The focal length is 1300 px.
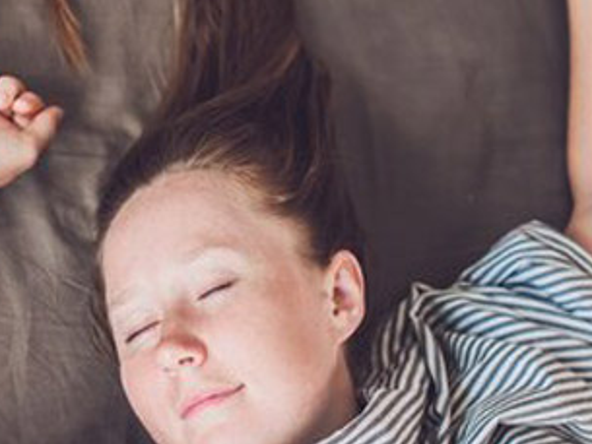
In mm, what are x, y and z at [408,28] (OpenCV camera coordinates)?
(109, -190, 1299)

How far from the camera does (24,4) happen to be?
1174 millimetres

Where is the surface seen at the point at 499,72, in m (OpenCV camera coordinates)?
(0.20, -0.15, 1.32)

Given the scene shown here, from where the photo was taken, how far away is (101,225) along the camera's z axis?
1099 millimetres

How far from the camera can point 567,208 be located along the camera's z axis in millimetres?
1285

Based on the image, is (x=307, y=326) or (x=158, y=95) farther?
(x=158, y=95)

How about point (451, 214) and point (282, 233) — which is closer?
point (282, 233)

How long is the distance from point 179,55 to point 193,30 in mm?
27

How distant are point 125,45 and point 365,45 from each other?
0.24 meters

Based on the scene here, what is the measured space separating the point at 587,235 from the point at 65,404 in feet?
1.60

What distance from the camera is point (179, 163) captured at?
3.55 feet

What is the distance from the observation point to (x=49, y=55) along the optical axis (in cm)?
117

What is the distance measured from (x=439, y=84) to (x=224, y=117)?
0.26 metres

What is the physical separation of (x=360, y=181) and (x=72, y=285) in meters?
0.29

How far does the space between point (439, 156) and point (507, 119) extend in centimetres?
8

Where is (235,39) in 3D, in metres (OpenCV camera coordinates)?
(-0.05, -0.17, 1.19)

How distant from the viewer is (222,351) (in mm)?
957

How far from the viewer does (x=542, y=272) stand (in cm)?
114

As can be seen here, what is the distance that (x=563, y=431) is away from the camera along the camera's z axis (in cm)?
108

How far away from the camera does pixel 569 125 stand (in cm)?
129
